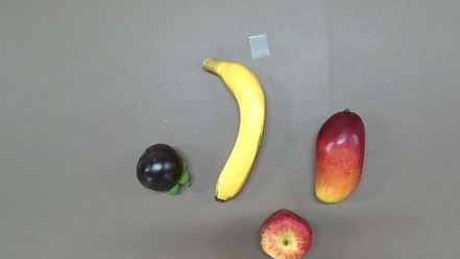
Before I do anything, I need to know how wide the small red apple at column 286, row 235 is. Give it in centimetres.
Maybe 6.5 cm.

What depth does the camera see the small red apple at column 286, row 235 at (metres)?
Estimated at 0.521 m.

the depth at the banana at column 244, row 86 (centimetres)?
Around 51.8 cm.

